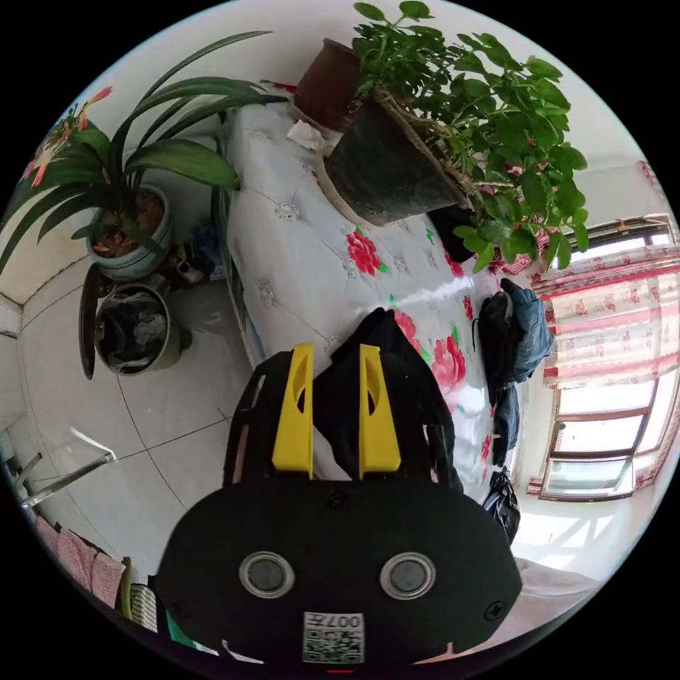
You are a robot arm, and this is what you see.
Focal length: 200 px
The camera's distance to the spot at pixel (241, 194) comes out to 0.201 m.
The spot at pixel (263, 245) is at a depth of 0.204 m.
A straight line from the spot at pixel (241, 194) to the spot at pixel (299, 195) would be 0.080 m long.
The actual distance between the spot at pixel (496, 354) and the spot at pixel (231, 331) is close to 1.020 m.
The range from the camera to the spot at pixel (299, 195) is 0.214 m.
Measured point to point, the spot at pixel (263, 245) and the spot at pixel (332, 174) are 0.138 m apart.
